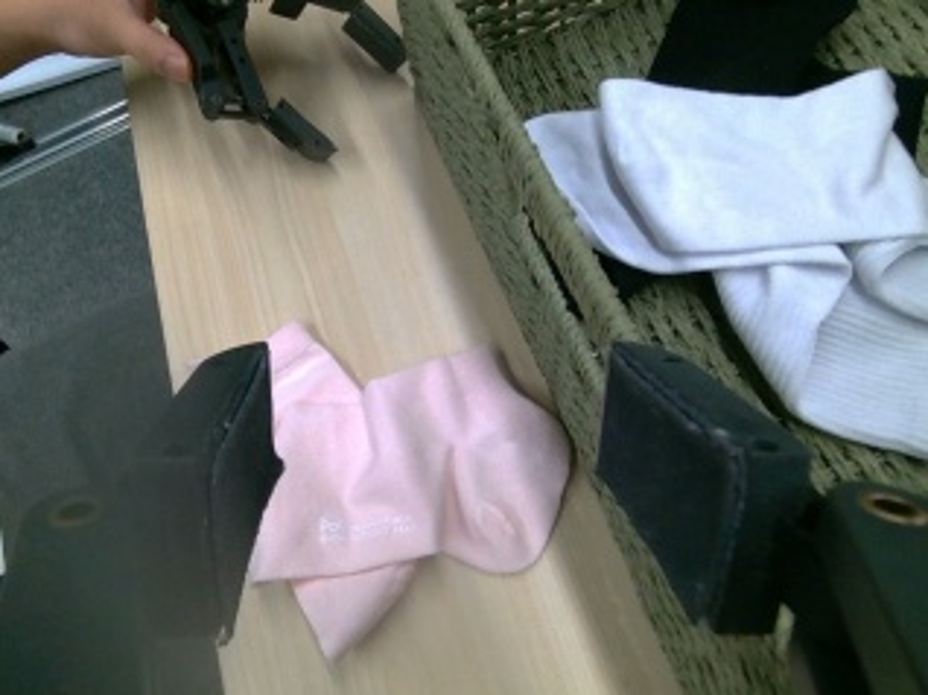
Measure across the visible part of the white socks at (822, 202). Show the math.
Real span ≈ 10.9 cm
Endpoints: (729, 314), (894, 117)
Span in pixels = √((894 − 729)² + (314 − 117)²) = 257 px
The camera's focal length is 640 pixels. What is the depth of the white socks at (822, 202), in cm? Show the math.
Depth = focal length × real span ÷ span in pixels = 640 × 10.9 ÷ 257 = 27.1 cm
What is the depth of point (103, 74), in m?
1.420
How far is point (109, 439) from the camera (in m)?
0.412
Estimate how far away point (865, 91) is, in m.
0.266
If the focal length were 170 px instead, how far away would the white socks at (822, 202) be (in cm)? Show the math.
Depth = focal length × real span ÷ span in pixels = 170 × 10.9 ÷ 257 = 7.2 cm
